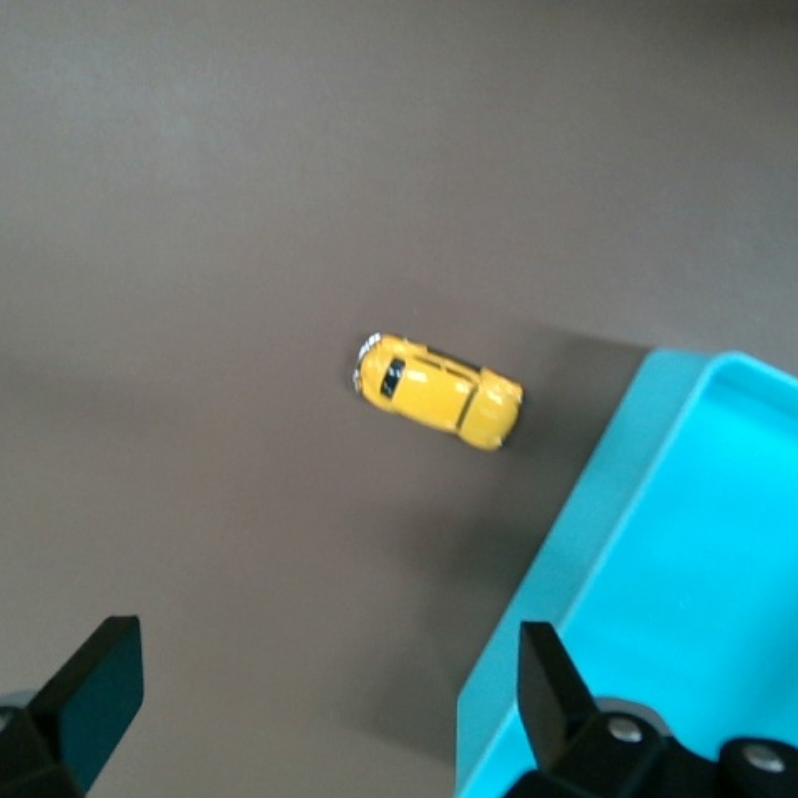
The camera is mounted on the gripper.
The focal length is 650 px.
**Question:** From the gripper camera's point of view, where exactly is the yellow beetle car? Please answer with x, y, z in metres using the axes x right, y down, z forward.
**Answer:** (0.016, -0.014, 0.398)

